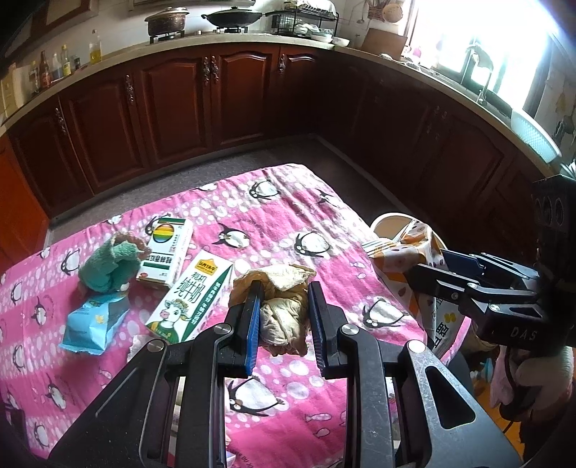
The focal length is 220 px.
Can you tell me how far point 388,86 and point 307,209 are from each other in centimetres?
108.9

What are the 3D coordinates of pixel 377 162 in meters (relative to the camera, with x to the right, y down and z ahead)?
(0.574, -0.456, 1.249)

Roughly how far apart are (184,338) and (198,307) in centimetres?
3.7

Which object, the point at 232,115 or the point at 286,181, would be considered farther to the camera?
the point at 232,115

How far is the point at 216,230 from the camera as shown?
32.9 cm

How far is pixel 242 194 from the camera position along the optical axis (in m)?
0.381

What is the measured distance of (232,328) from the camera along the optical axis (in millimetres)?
80

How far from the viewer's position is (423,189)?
3.384ft

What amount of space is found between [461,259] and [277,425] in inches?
9.26

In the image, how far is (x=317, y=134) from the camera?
1585 mm

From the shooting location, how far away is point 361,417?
0.040 m

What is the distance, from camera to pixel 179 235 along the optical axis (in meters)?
0.280

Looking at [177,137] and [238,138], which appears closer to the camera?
[177,137]

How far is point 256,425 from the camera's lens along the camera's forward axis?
6.44 inches

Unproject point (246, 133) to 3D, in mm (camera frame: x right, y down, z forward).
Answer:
(-245, -655, 1293)

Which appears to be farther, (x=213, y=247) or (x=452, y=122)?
(x=452, y=122)

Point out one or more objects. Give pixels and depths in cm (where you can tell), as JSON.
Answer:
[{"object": "crumpled beige paper wad", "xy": [284, 317], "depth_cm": 10.2}, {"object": "pink penguin cloth", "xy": [274, 216], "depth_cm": 35.6}, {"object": "rainbow-print box", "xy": [167, 252], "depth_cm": 26.2}, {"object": "milk carton", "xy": [191, 299], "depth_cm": 21.5}, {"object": "blue wrapper", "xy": [94, 320]}]

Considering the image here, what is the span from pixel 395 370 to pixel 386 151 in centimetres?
134.0
